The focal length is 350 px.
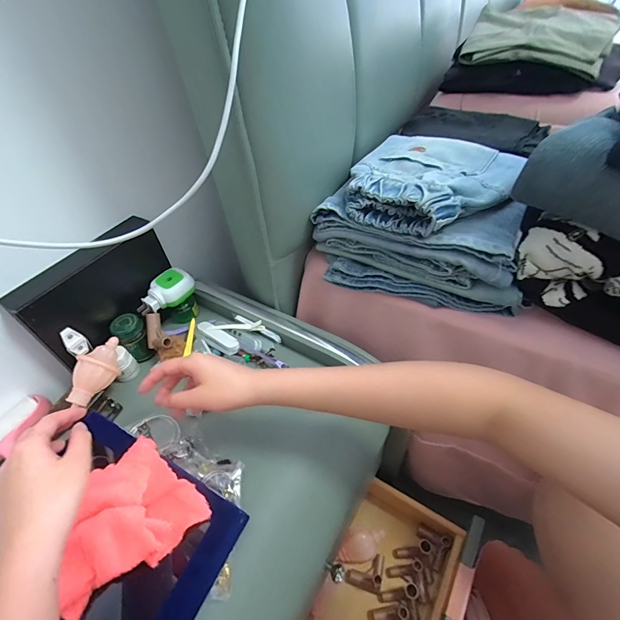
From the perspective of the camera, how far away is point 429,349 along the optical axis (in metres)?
0.462

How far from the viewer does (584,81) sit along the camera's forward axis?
0.596 metres

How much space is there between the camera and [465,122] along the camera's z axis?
58.8 cm

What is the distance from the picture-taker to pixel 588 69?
0.577 metres

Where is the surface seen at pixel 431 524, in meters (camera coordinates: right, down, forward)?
(0.207, 0.367, 0.608)

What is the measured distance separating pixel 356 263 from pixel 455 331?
152mm

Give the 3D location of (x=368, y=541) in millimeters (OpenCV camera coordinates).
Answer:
(98, 390, 597)

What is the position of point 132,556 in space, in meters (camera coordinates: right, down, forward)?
(-0.148, 0.205, 0.289)

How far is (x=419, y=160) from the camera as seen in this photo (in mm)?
492

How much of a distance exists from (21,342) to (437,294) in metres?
0.538

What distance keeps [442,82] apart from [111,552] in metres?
0.873

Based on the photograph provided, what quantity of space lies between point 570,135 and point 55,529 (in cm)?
50.7

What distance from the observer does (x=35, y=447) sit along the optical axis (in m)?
0.267

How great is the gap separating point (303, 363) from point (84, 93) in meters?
0.432

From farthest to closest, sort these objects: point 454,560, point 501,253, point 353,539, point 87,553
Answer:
point 353,539 > point 454,560 > point 501,253 > point 87,553

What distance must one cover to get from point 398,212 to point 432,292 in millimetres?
107

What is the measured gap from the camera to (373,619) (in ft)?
1.818

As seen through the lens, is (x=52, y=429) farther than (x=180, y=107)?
No

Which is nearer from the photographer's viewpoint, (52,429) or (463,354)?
(52,429)

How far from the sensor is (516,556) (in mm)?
520

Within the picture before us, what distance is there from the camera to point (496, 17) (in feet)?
2.297

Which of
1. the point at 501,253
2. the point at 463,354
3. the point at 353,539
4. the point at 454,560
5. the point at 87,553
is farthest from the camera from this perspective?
the point at 353,539

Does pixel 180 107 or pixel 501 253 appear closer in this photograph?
pixel 501 253
